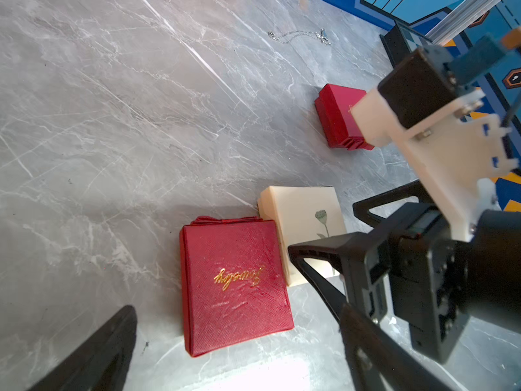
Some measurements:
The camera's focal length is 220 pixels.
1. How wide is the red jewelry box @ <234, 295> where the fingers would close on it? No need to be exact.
Best guess: 8 cm.
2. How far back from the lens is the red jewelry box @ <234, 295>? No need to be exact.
Close to 17 cm.
